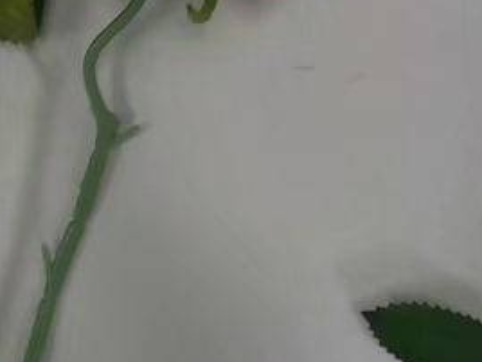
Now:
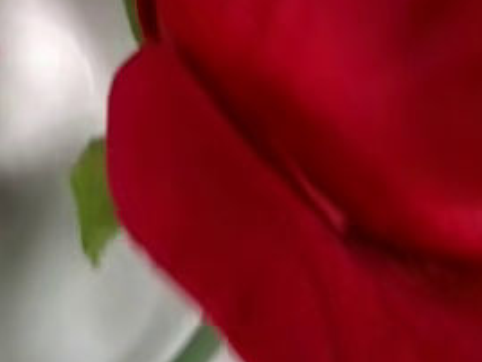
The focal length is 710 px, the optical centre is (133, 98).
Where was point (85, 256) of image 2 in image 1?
out of view
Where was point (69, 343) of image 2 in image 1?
[92, 6]
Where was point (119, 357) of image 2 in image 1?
[114, 13]
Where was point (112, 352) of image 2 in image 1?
[111, 10]
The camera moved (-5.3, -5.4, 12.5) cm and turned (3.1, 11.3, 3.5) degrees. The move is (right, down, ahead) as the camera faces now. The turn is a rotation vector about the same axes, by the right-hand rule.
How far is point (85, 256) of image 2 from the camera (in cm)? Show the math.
Match in image 1: out of view, so can't triangulate
Depth ~ 10.7 cm
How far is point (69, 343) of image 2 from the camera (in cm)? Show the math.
Match in image 1: (92, 6)
Lens distortion: small
Without the rotation = (92, 6) rotated by (-3.1, -11.3, -3.5) degrees = (-56, 50)
Shift in y = 50 - 343 = -293 px
Pixels from centre = 50 - 98 = -48 px
Depth = (focal length * move down - pixels from centre * move ahead) / shift = (710 * (-5.4) - (-48) * 12.5) / (-293) = (-3834 - (-600)) / (-293) = -3234 / (-293) = 11.0 cm
